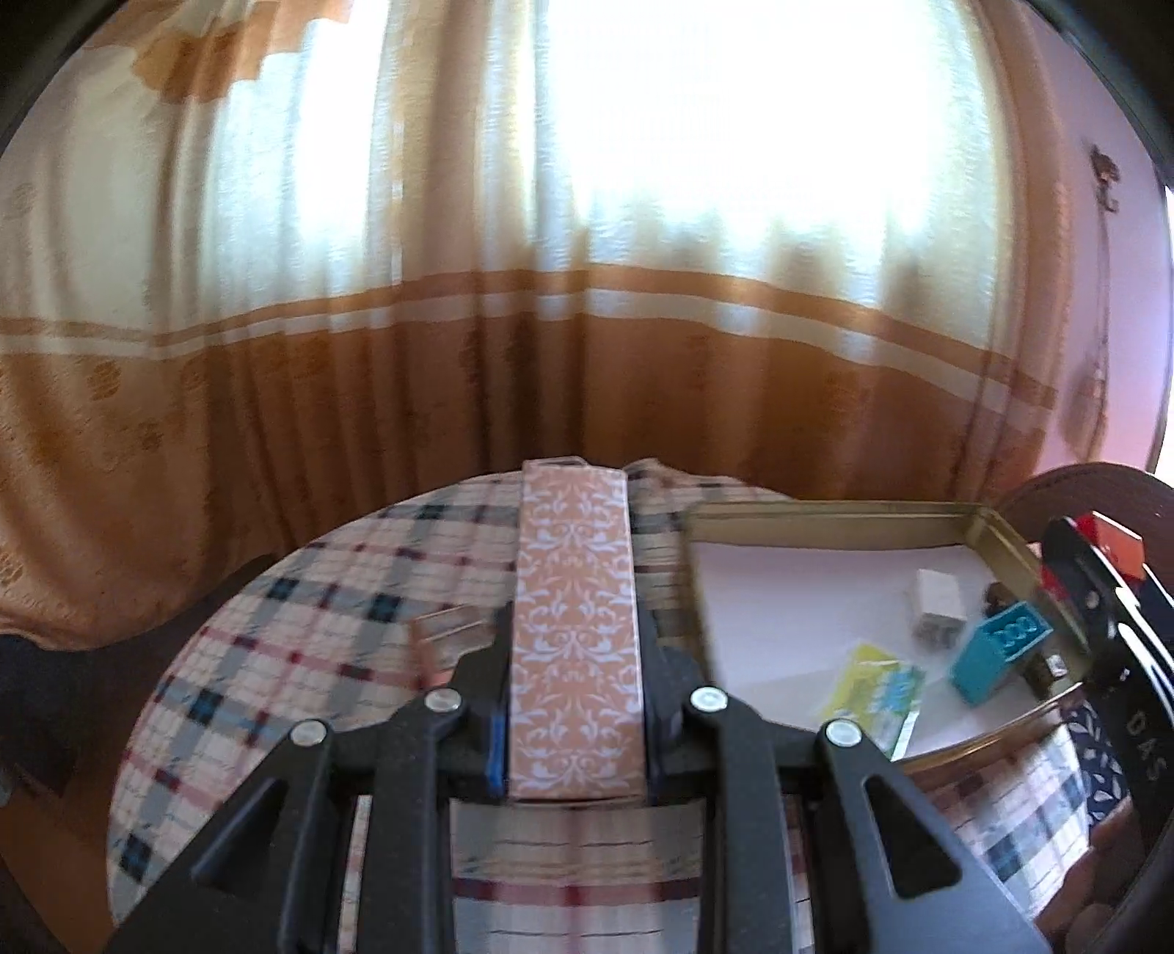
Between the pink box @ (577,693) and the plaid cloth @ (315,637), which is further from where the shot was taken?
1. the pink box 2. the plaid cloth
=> 2
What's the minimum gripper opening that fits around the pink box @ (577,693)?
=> 2.4 centimeters.
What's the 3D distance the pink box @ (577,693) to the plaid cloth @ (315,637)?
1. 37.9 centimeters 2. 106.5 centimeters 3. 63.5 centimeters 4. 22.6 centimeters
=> 4
